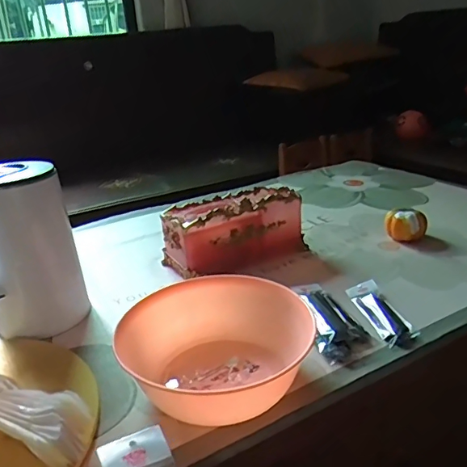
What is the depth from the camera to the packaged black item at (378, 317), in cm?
72.1
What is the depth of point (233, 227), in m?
0.874
